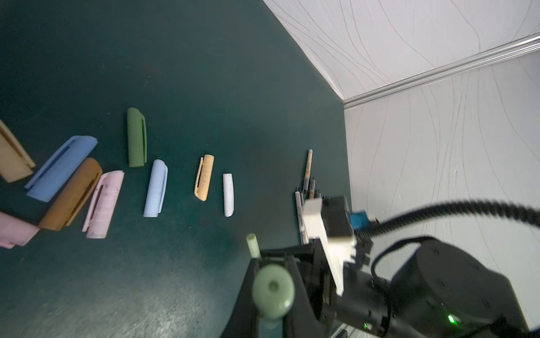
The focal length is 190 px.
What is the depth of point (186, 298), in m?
0.224
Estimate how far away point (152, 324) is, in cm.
19.6
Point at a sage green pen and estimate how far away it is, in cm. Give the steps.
Pixel: (135, 119)
Edge pixels: (135, 108), (138, 166)
Span in the image = √((138 − 135)² + (166 − 108)²) = 58 px
Physical span ≈ 5.8 cm
Depth = focal length × physical span / span in the image = 190 × 5.8 / 58 = 19.0 cm
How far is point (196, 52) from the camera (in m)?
0.280
